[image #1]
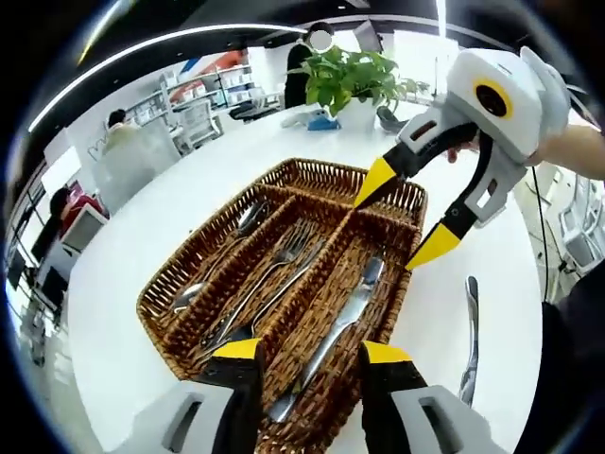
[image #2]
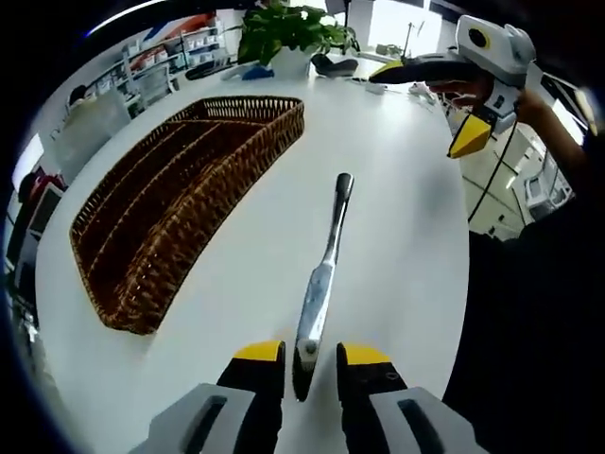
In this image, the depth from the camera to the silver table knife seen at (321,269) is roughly 160 mm.
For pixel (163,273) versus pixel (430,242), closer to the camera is pixel (163,273).
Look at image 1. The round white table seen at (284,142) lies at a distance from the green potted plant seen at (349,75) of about 295 mm.
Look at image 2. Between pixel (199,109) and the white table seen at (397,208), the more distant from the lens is pixel (199,109).
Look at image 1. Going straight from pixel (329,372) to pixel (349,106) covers 673 mm.
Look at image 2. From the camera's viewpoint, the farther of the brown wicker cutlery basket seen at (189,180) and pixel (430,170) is pixel (430,170).
